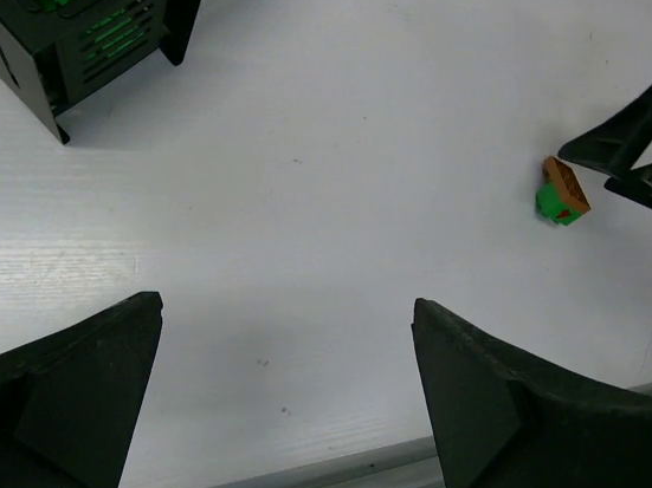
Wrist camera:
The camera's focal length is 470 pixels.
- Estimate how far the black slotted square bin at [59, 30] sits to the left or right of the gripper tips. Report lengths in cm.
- Left 9.9 centimeters.
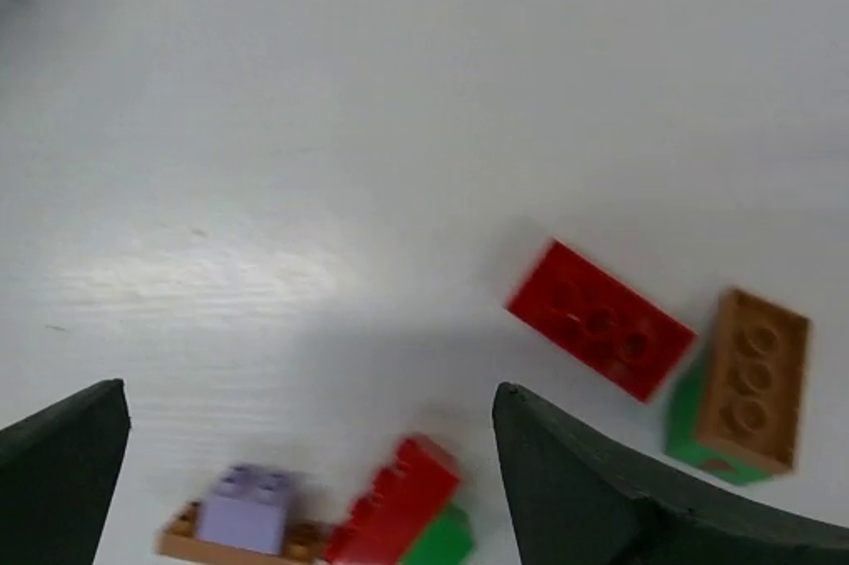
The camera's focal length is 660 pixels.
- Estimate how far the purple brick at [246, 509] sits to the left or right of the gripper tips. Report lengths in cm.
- Left 2.8 centimeters.
